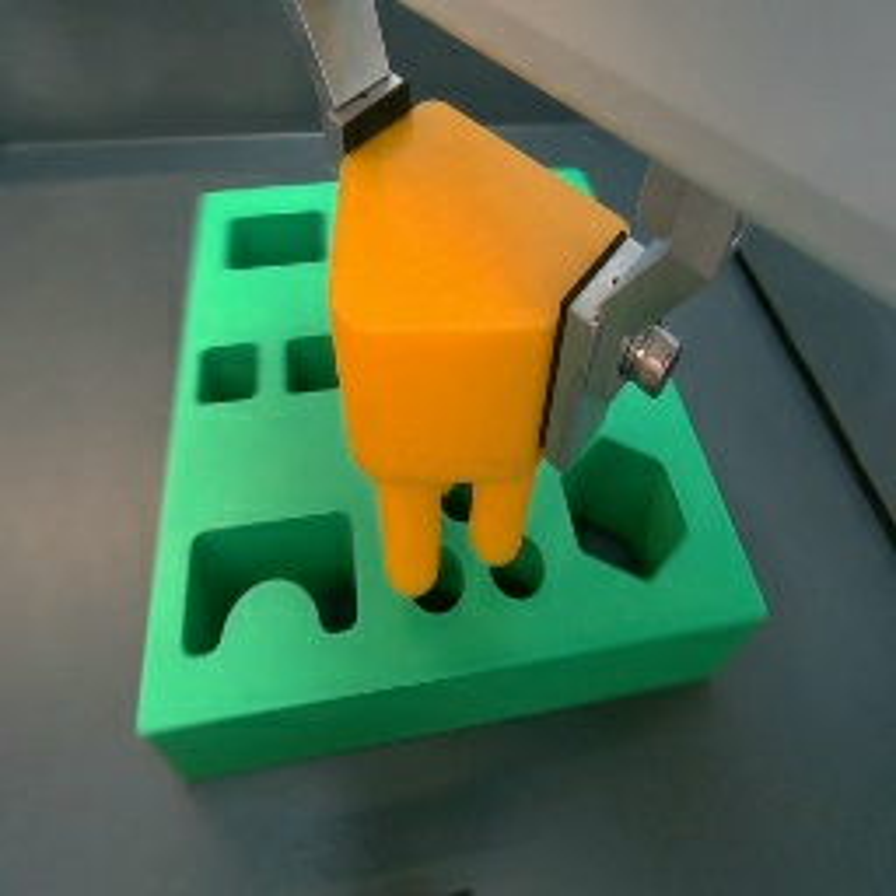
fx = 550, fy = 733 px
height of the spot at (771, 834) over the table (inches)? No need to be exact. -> 0
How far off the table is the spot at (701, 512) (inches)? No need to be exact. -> 2
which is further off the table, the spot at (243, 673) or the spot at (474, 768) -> spot at (243, 673)
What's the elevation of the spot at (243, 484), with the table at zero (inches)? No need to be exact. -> 2
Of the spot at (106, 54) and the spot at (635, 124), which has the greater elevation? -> spot at (635, 124)
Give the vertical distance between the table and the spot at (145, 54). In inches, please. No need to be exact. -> 2
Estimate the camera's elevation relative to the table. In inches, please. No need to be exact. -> 9
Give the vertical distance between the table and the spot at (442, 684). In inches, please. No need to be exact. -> 2
